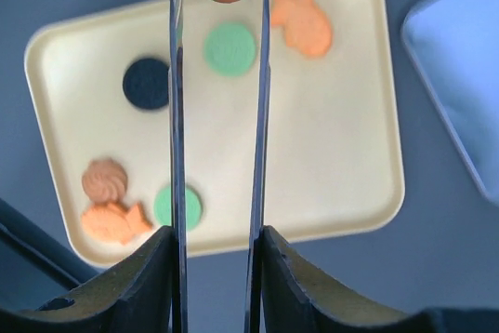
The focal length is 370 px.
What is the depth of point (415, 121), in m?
0.31
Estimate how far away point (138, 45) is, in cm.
31.6
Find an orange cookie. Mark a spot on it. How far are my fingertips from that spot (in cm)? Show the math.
Where the fingertips would meet: pixel (217, 233), depth ≈ 14.9 cm
Orange cookie: pixel (306, 24), depth ≈ 28.7 cm
Forward = object depth - fingertip depth = 28.7 - 14.9 = 13.8 cm
Right of the fingertips ≈ 6.7 cm
Down from the fingertips ≈ -14.6 cm
Total distance = sqrt(forward^2 + right^2 + down^2) = sqrt(13.8^2 + 6.7^2 + (-14.6)^2) = 21.2 cm
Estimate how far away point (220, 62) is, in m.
0.31
